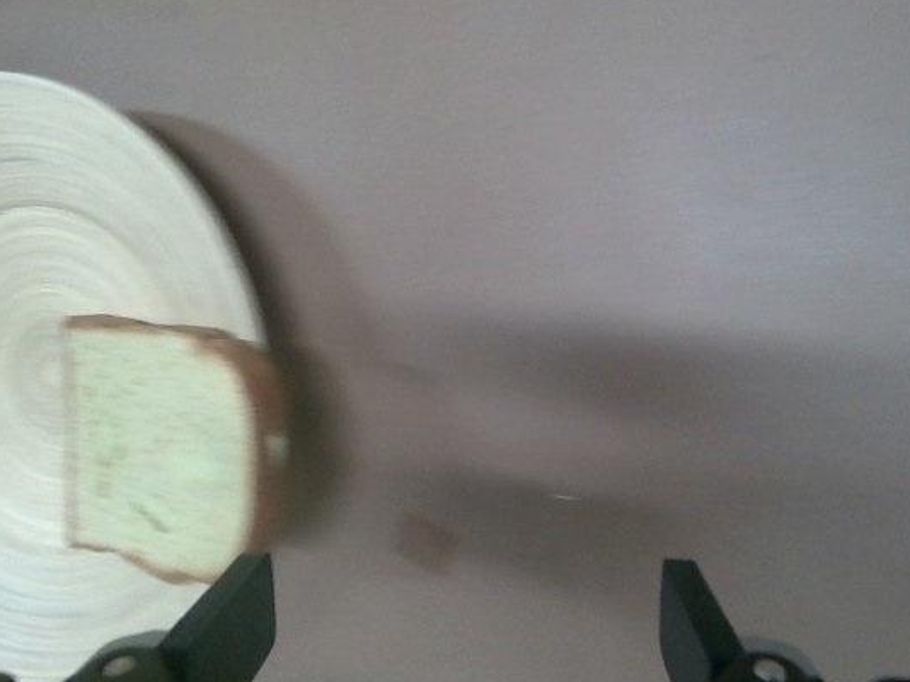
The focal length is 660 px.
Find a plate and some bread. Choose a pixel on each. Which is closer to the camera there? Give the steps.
Plate: at (87, 220), depth ≈ 32.5 cm
Bread: at (178, 408), depth ≈ 27.7 cm
Depths: 27.7 < 32.5
Closer to the camera: bread
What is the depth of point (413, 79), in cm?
30.1
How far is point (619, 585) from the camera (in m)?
0.29
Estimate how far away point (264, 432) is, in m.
0.27
